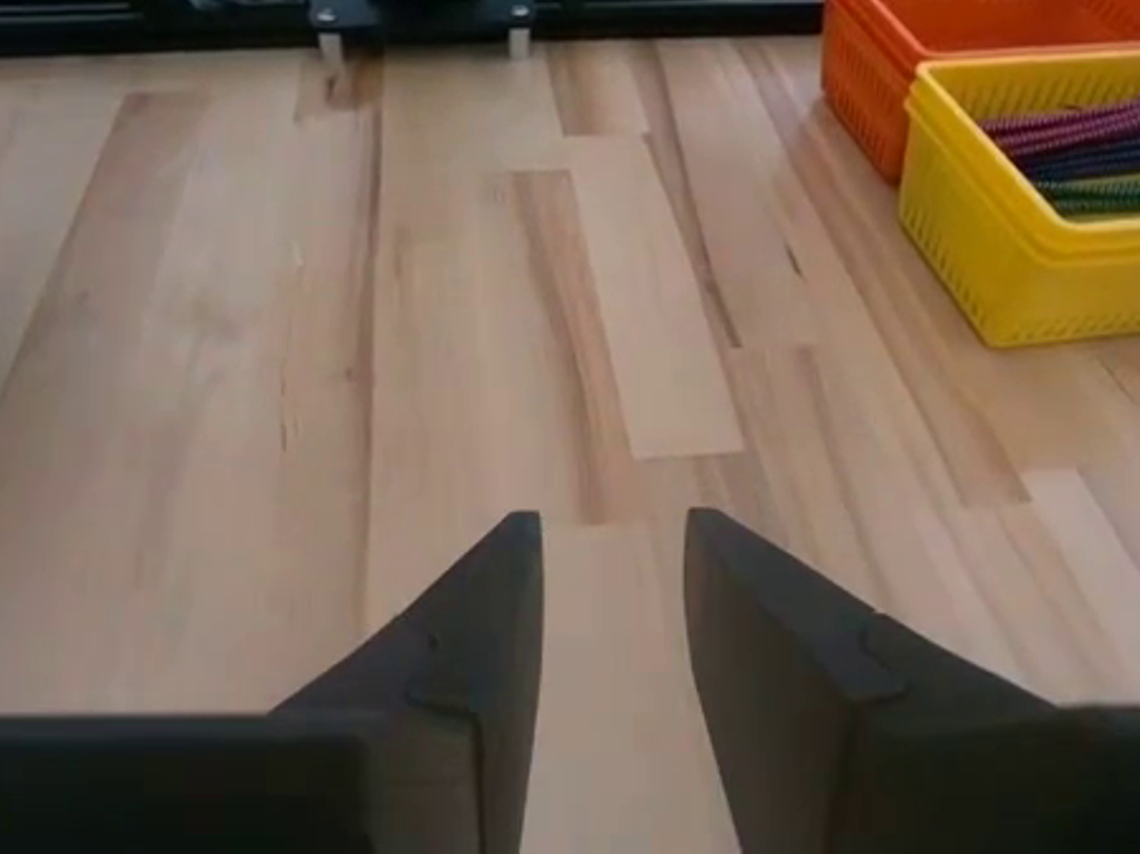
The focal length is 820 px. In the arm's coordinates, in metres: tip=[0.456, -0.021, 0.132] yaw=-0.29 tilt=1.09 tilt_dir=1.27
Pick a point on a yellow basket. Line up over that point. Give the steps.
Yellow basket: at (1052, 280)
Where the gripper would land: (570, 837)
Error right in the image ≈ 0.174 m
Error up in the image ≈ 0.169 m
Image right, in the arm's axes = (cos(yaw), sin(yaw)) = (cos(-0.29), sin(-0.29)) = (0.958, -0.286)
Image up, in the arm's axes = (-sin(yaw), cos(yaw)) = (0.286, 0.958)
Move = error right × image right + error up × image up = 0.174 × (0.958, -0.286) + 0.169 × (0.286, 0.958) = (0.215, 0.112) m
Target = tip + move = (0.456, -0.021) + (0.215, 0.112) = (0.671, 0.091) m
Length of the move = √(0.215² + 0.112²) = 0.242 m
Lined up before moving (within 0.02 m)? 0.242 ≥ 0.02, so no
